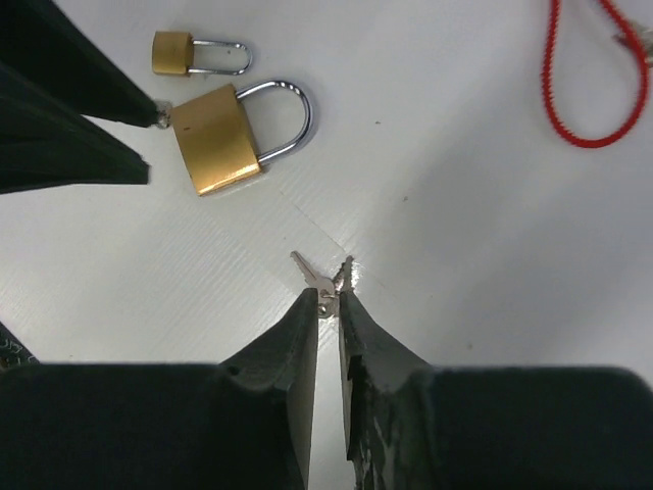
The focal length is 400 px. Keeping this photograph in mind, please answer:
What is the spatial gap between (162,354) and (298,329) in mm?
248

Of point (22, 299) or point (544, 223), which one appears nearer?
point (544, 223)

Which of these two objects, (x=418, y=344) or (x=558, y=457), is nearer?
(x=558, y=457)

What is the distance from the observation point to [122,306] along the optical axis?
312 mm

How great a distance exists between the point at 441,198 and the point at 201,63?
0.200 metres

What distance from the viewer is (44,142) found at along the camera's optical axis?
0.468 feet

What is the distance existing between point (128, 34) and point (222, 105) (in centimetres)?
10.5

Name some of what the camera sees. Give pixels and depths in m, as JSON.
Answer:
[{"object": "keys", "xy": [310, 273], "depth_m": 0.288}]

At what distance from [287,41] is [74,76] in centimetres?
16.0

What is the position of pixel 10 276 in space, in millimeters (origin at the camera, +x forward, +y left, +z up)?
(326, 264, -22)

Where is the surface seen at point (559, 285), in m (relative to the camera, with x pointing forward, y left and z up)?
(0.264, -0.153, -0.024)

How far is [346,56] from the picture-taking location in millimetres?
278

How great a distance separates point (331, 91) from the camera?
28.0 cm

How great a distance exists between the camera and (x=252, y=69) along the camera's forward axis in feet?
0.944

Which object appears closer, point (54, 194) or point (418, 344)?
point (418, 344)

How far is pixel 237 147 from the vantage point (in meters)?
0.275

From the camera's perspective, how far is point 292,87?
0.282 m

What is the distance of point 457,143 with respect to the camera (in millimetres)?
270
